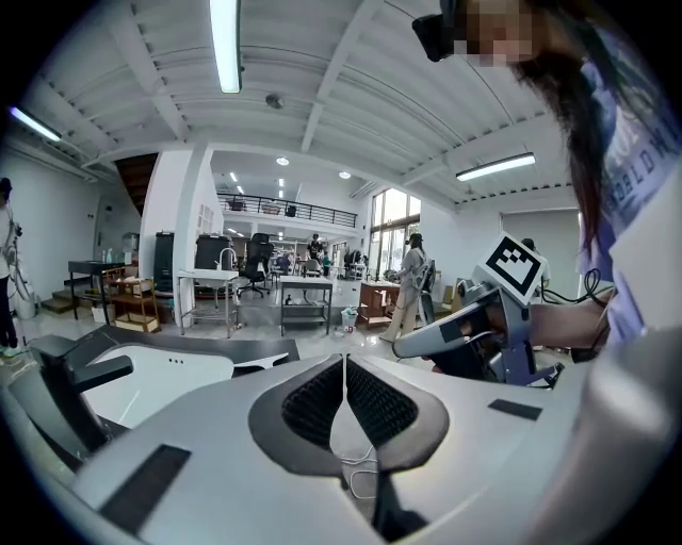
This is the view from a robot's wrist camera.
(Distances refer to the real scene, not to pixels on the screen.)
Compute the norm of the vector from the spot at pixel column 357, row 215 to the spot at pixel column 346, row 167. It's about 9.6 feet.
Compute the norm of the vector from the spot at pixel column 244, row 330 to the spot at pixel column 395, row 242. It's about 15.8 feet.
Compute the norm of the vector from the spot at pixel column 343, row 150 to the spot at pixel column 361, row 231. It's about 9.9 feet.
How far into the scene is the spot at pixel column 357, row 215, counting from the camera? 17.1 feet from the camera.
Tell me how far into the scene the spot at pixel column 361, row 155 sits, measured from the camera. The depth is 7.6 feet.
In this picture, how far from the camera is the spot at pixel column 395, row 242? Depth: 16.9 feet.
Estimate the camera's range to the spot at pixel column 343, row 150. It's 7.2 feet away.
Along the viewing direction, how far away is the spot at pixel column 346, row 167? Somewhere near 7.6 feet.
